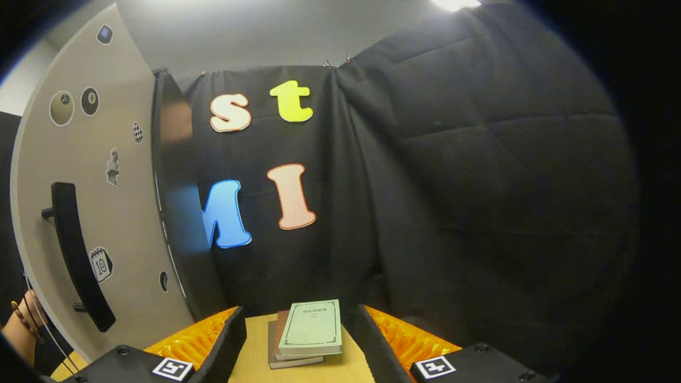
[request] From the camera, how far is the surface at (x=358, y=96) in mm? Number only.
[reply] 924
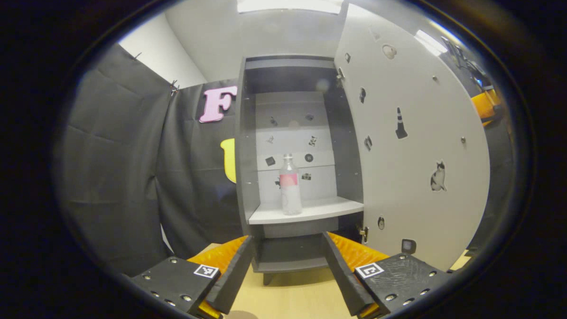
[request] From the camera, how far is the surface at (x=183, y=240) in mm? Number only.
[reply] 784
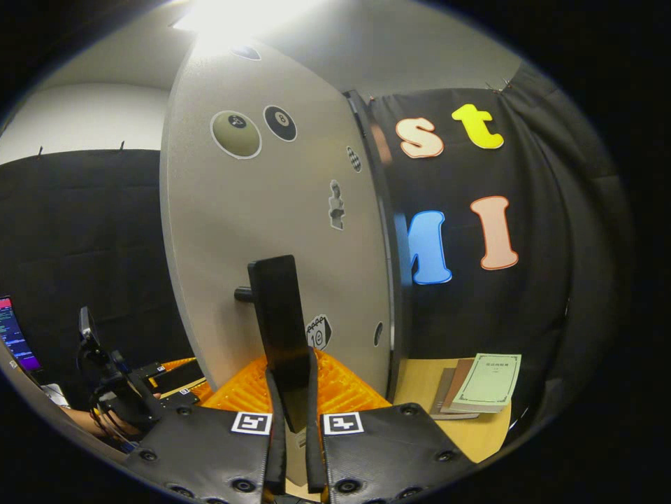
[request] From the camera, how far is the surface at (x=405, y=149) in mm? Number only.
[reply] 785
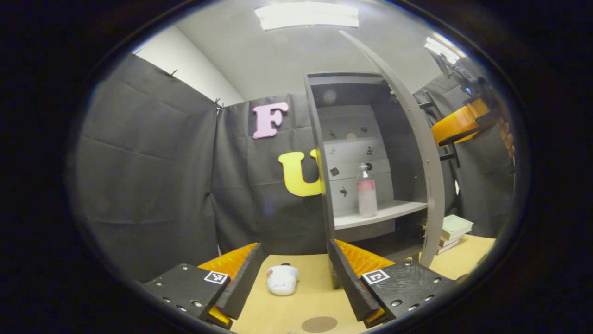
[request] From the camera, how far is the surface at (x=327, y=105) in mm? Number only.
[reply] 796
